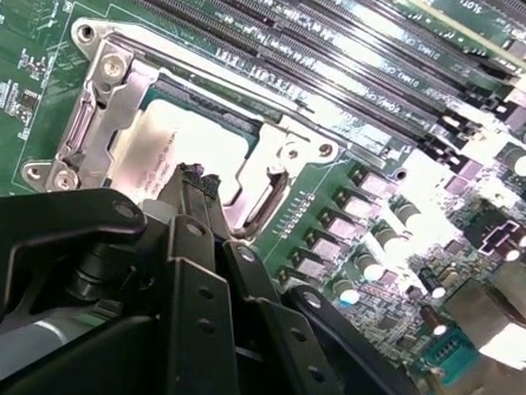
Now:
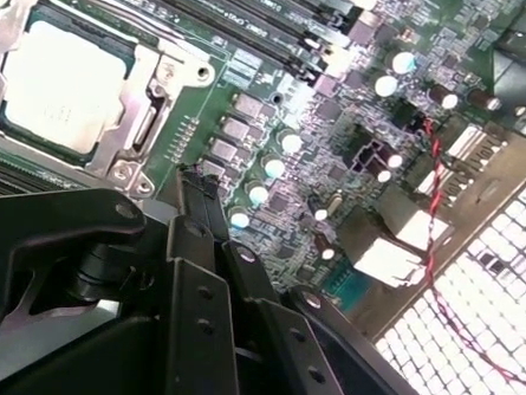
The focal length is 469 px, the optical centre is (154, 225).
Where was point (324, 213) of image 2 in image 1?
[442, 291]
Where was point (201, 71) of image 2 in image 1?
[324, 147]
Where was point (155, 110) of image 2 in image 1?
[272, 188]
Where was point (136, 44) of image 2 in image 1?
[262, 123]
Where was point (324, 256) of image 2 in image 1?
[435, 331]
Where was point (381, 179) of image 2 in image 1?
[509, 258]
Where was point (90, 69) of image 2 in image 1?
[208, 148]
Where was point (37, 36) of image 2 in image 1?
[153, 114]
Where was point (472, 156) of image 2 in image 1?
out of view
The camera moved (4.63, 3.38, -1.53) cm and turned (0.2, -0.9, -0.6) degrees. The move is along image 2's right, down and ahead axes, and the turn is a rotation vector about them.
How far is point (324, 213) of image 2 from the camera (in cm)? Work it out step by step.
In image 1: (442, 291)
Lens distortion: small
Without the rotation = (442, 291) rotated by (-0.2, 0.9, 0.6) degrees = (452, 296)
Shift in x = 452 − 324 = 128 px
Pixels from centre = 452 − 154 = 298 px
Depth = (focal length × move right − pixels from centre × move ahead) ÷ shift = (469 × 4.63 − 298 × (-1.53)) ÷ 128 = (2171.47 − (-455.94)) ÷ 128 = 2627.41 ÷ 128 = 20.5 cm
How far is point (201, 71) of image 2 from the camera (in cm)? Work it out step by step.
In image 1: (324, 147)
Lens distortion: small
Without the rotation = (324, 147) rotated by (-0.2, 0.9, 0.6) degrees = (333, 150)
Shift in x = 333 − 201 = 132 px
Pixels from centre = 333 − 154 = 179 px
Depth = (focal length × move right − pixels from centre × move ahead) ÷ shift = (469 × 4.63 − 179 × (-1.53)) ÷ 132 = (2171.47 − (-273.87)) ÷ 132 = 2445.34 ÷ 132 = 18.5 cm
